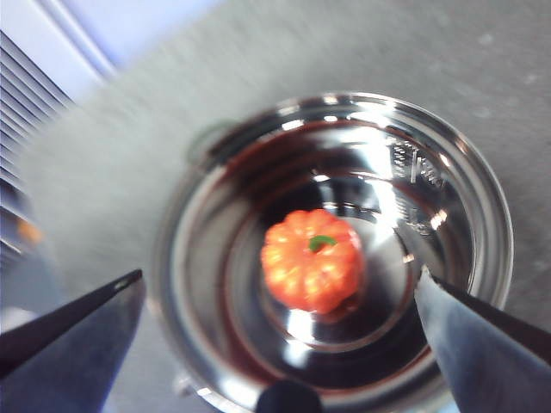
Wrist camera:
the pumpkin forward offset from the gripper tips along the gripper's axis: 0.138 metres.
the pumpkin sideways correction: Right 0.022 metres.
